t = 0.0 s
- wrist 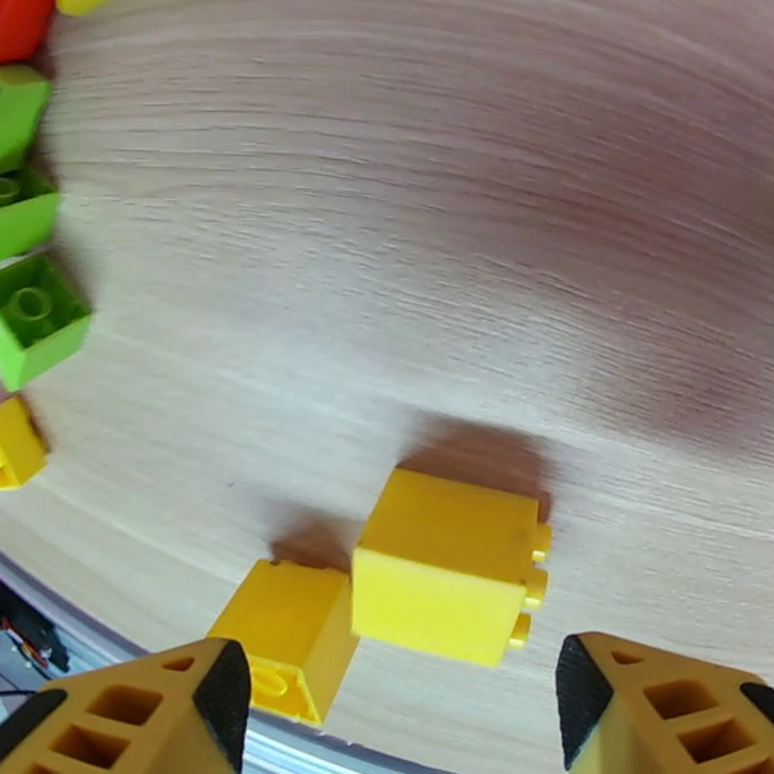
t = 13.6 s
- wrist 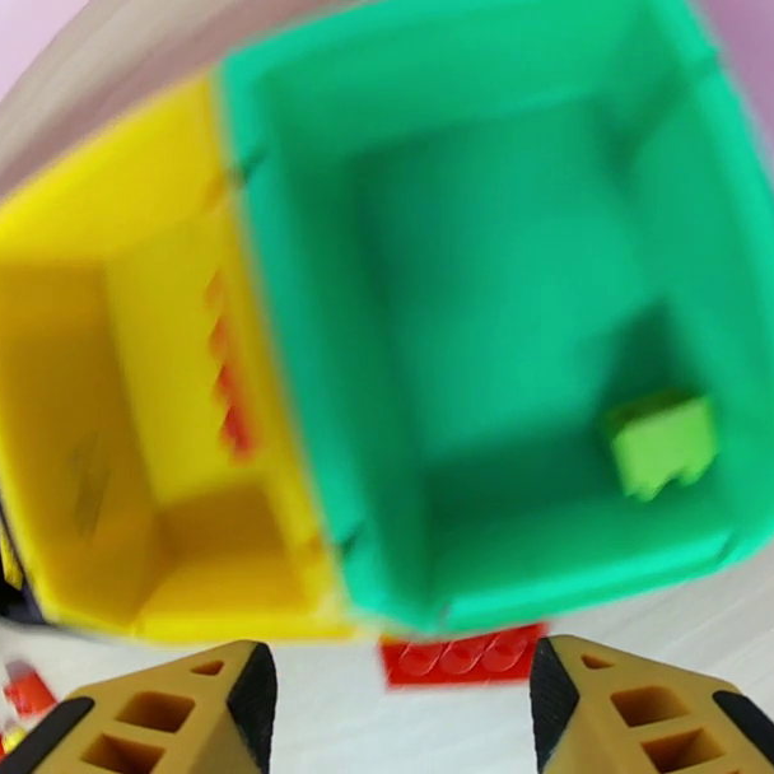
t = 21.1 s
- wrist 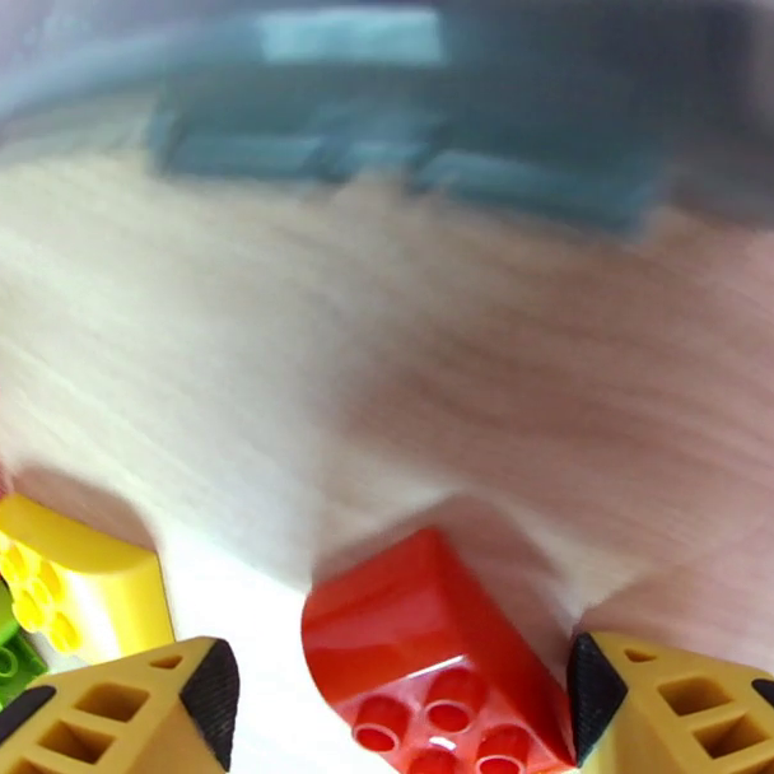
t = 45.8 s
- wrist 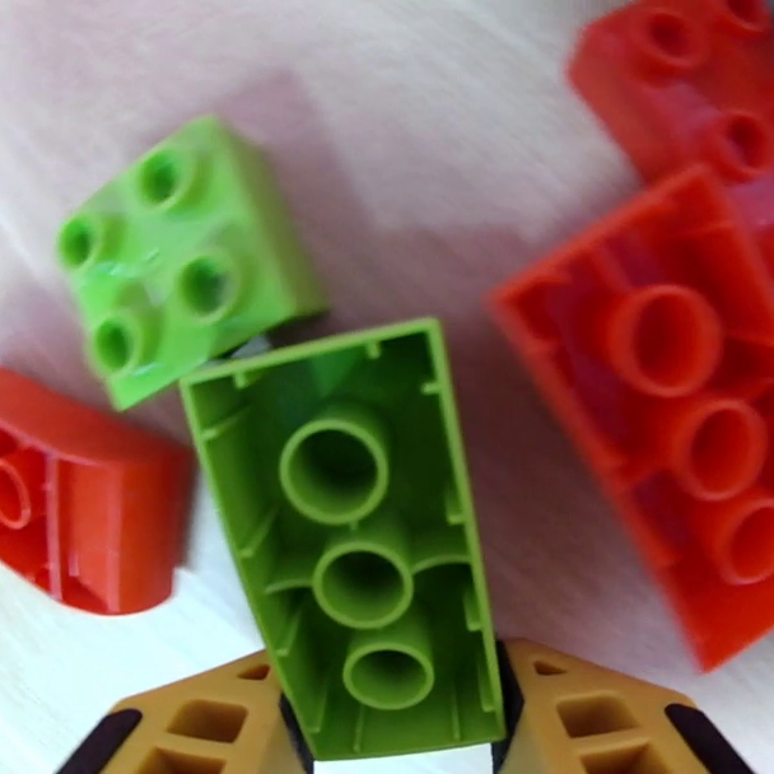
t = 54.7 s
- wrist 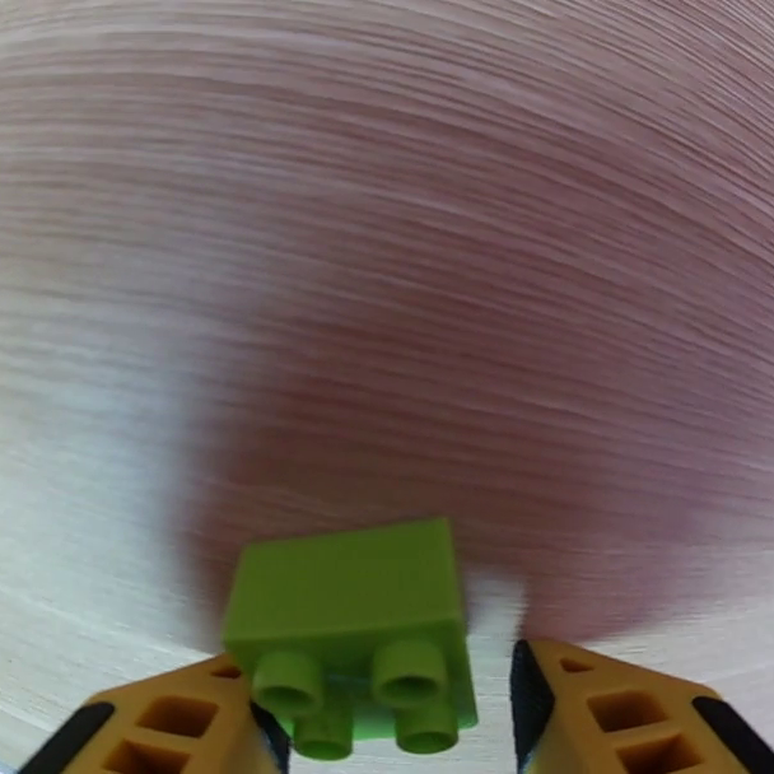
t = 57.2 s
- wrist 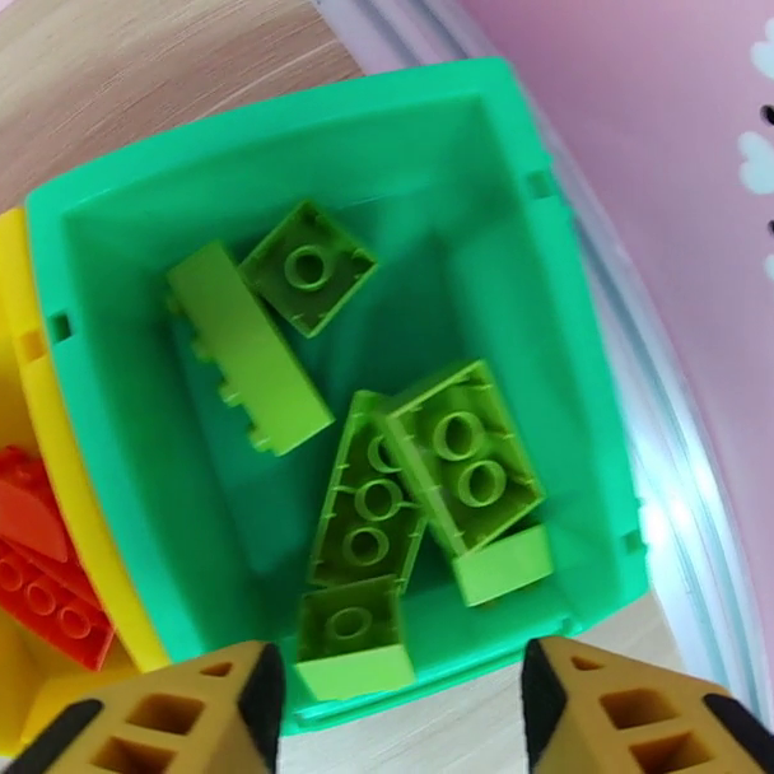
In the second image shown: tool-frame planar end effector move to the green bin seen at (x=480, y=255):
1.1 inches right and 1.9 inches up
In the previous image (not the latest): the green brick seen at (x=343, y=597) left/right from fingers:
0.3 inches left
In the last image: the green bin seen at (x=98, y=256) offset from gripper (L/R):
2.9 inches left
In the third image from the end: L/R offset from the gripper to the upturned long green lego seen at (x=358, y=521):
0.3 inches left
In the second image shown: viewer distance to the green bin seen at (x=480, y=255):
7.0 inches
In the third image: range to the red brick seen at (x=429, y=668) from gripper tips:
0.6 inches
